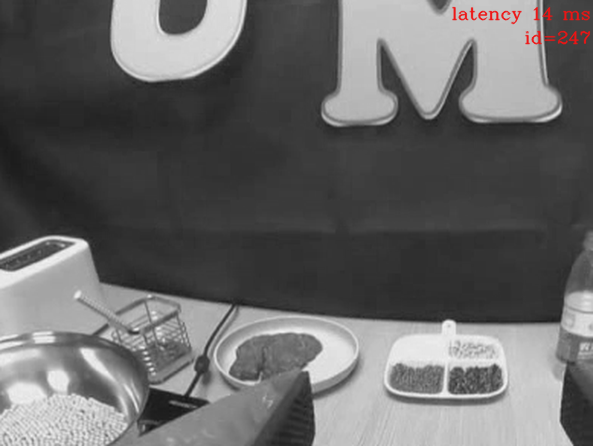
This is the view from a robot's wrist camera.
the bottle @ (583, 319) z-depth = 49.2cm
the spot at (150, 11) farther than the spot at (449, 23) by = 15.3cm
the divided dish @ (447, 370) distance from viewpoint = 59.0cm
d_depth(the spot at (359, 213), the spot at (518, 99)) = 12.9cm
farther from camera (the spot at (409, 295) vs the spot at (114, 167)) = the spot at (114, 167)
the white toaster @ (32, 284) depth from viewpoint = 65.8cm
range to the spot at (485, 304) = 70.5cm
